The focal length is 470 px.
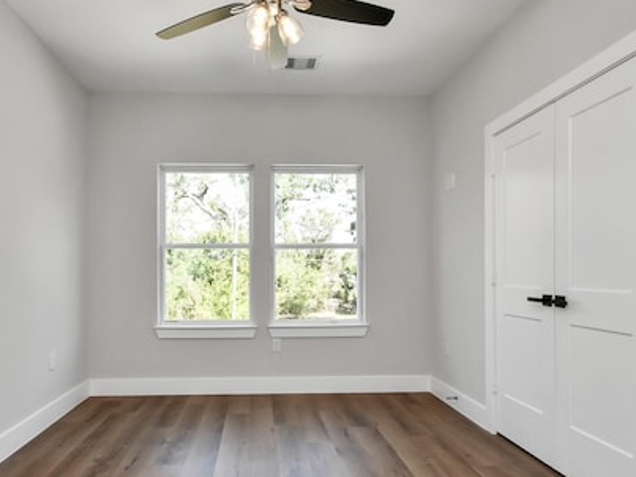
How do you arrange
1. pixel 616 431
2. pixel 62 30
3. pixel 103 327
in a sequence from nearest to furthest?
1. pixel 616 431
2. pixel 62 30
3. pixel 103 327

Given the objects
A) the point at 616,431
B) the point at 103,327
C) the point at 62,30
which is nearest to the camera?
the point at 616,431

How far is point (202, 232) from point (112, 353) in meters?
1.33

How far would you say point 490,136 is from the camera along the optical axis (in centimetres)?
343

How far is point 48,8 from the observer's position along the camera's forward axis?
280cm

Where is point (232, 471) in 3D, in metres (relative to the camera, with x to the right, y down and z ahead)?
(-0.47, 1.26, 2.43)

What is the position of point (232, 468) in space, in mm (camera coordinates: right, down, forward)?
(-474, 1265, 2474)

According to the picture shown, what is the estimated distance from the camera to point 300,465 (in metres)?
2.54

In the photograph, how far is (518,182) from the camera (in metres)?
3.07

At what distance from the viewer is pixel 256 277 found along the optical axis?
4.21 metres

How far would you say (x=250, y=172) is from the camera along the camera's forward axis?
431 centimetres

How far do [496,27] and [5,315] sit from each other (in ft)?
11.8

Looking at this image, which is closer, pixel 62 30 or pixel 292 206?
pixel 62 30

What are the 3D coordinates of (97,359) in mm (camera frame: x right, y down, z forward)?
(-1964, 1073, 3932)

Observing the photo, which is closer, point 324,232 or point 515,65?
point 515,65

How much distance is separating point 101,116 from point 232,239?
160cm

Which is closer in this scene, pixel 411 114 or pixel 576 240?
pixel 576 240

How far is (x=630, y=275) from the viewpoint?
2.17m

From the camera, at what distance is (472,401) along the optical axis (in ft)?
11.6

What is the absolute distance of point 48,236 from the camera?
321cm

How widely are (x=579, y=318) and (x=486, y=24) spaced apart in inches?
77.5

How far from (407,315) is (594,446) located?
2.11 meters

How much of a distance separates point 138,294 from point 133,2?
2.32 m
